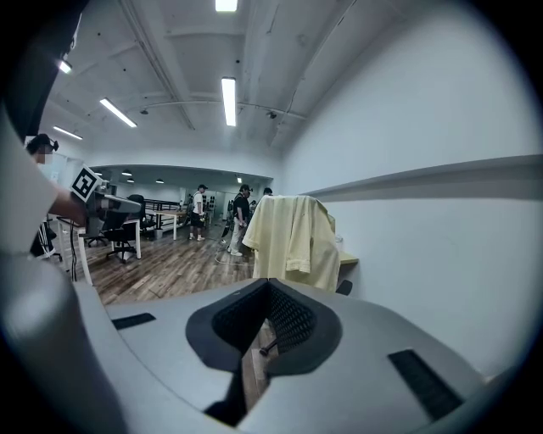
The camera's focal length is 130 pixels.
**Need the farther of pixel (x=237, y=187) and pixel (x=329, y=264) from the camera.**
Pixel (x=237, y=187)

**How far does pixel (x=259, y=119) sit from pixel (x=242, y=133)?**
80 cm

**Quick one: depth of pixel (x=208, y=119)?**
278 cm

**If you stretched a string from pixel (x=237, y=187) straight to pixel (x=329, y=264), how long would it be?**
515 cm

